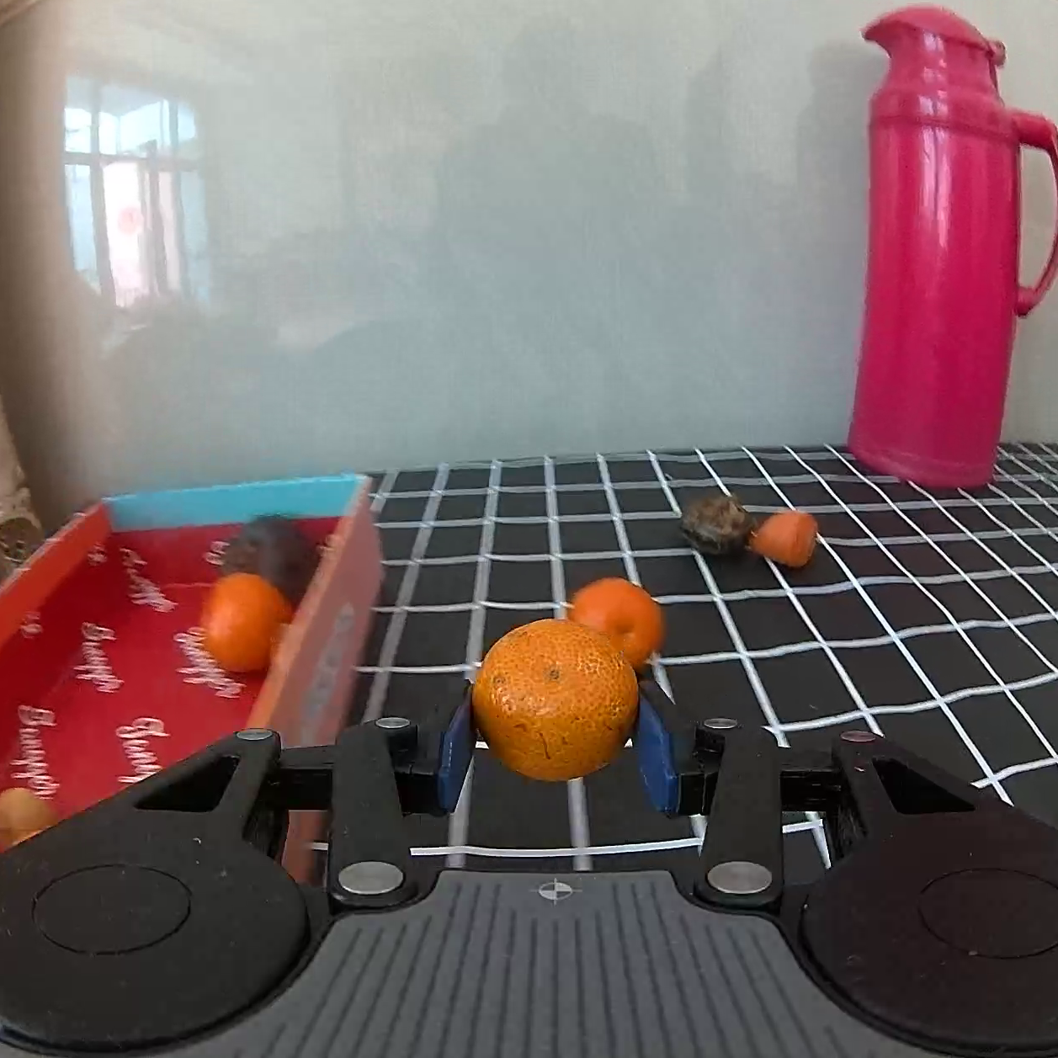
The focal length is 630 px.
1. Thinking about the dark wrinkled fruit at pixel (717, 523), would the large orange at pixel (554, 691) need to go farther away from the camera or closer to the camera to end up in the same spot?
farther
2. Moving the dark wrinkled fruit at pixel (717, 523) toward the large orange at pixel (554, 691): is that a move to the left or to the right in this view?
left
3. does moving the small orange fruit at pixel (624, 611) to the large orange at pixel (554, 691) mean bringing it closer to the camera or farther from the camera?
closer
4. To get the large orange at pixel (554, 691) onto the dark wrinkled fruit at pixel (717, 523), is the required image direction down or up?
up
